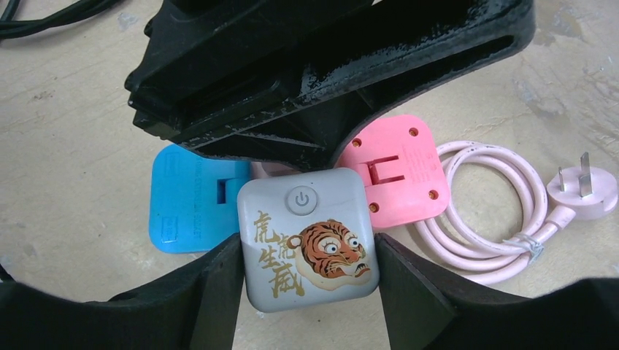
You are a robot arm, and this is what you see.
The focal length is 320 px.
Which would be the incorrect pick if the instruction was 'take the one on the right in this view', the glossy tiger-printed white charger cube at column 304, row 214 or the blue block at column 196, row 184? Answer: The blue block.
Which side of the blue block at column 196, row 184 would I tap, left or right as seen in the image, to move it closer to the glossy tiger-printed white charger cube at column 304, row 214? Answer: Left.
